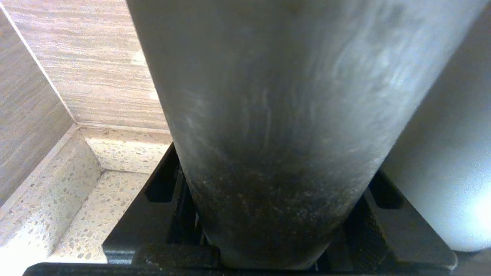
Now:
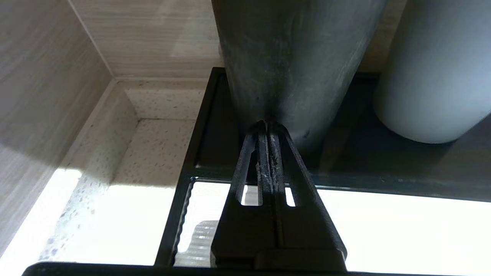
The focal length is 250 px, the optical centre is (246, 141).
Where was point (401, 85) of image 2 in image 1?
[421, 177]
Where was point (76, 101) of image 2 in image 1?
[13, 155]
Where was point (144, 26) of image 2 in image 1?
[112, 71]
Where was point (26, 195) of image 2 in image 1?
out of view
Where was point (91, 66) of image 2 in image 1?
[44, 112]
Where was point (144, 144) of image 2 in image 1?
[103, 204]
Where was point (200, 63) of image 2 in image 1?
hidden
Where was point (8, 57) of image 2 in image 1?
out of view
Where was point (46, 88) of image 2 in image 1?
out of view
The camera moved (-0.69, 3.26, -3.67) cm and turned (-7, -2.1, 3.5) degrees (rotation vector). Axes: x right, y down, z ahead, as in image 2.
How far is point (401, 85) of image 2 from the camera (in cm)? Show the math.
Same point in image 1: (421, 177)
Lens distortion: small
Corrected for the turn = (421, 177) rotated by (7, 2.1, -3.5) degrees = (435, 136)
Parallax in y = 136 - 85 = 51 px
Pixels from centre = 136 - 141 = -5 px
Depth = (focal length * move down - pixels from centre * move ahead) / parallax = (250 * 3.26 - (-5) * (-3.67)) / 51 = (815 - 18.35) / 51 = 796.65 / 51 = 15.6 cm
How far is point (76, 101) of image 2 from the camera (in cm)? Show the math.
Same point in image 1: (13, 155)
Lens distortion: small
Corrected for the turn = (13, 155) rotated by (7, 2.1, -3.5) degrees = (30, 138)
Parallax in x = 30 - 76 = -46 px
Pixels from centre = 30 - 246 = -216 px
Depth = (focal length * move right - pixels from centre * move ahead) / parallax = (250 * (-0.69) - (-216) * (-3.67)) / (-46) = (-172.5 - 792.72) / (-46) = -965.22 / (-46) = 21.0 cm
